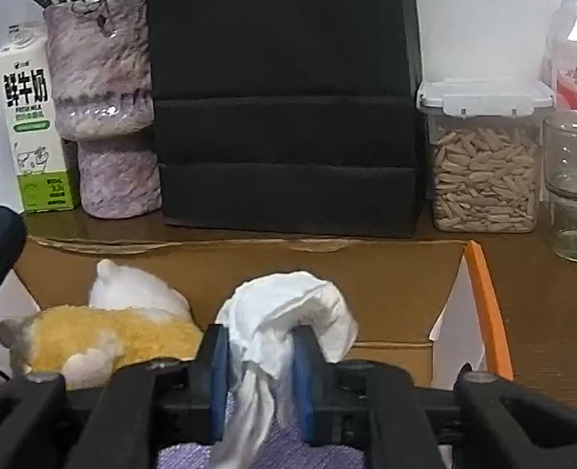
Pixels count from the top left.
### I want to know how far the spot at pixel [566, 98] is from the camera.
about 45.7 cm

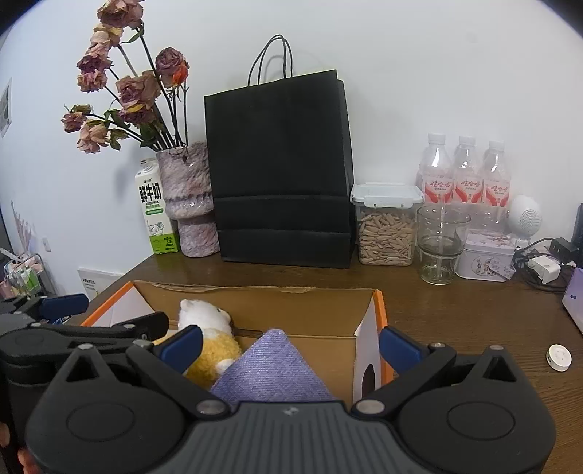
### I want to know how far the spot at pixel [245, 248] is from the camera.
about 51.4 cm

